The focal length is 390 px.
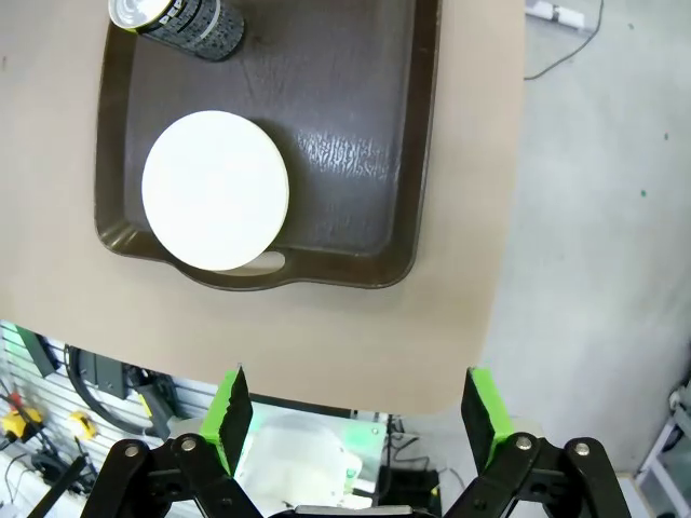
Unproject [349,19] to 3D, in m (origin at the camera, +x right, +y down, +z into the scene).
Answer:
(0.002, -0.191, 0.260)

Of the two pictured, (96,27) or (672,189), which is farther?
(672,189)

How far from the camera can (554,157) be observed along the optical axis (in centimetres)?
109.8

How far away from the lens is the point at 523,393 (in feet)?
4.320

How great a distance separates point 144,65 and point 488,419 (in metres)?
0.368

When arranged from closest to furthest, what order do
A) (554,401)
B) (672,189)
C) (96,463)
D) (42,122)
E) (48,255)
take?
(42,122)
(48,255)
(96,463)
(672,189)
(554,401)

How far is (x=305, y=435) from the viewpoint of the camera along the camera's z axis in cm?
49.8

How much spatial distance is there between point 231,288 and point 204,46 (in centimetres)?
18.4

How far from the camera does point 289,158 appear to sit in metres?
0.296

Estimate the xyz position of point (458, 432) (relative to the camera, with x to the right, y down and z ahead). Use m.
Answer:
(0.437, 0.644, 1.393)

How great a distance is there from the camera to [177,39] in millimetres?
206

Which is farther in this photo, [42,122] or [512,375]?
[512,375]

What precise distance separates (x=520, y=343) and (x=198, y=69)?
1.306 meters

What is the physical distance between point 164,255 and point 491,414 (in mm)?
292

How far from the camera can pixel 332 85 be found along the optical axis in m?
0.276

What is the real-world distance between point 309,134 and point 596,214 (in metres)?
1.205

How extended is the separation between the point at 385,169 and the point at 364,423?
0.371 m

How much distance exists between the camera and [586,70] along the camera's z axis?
1.000 metres

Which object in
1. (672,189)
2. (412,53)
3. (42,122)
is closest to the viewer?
(412,53)

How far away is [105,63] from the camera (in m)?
0.266

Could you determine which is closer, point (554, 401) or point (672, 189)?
point (672, 189)

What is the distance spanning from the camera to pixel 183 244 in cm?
26.6

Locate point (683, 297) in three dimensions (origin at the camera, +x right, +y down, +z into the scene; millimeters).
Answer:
(1341, 119, 1132)
